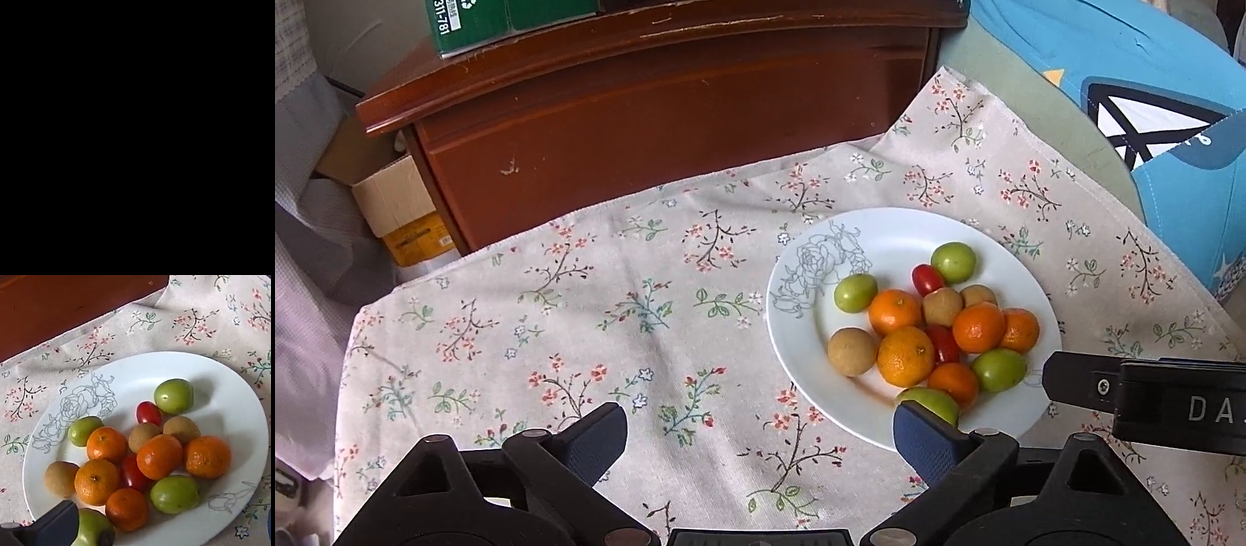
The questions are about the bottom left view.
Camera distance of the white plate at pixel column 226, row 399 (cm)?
29
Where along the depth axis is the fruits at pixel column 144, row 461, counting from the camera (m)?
0.25
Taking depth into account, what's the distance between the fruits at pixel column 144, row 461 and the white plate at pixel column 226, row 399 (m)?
0.09
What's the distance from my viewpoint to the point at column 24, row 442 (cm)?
34
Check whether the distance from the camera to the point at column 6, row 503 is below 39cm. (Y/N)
Y
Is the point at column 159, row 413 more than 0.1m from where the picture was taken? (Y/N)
Y
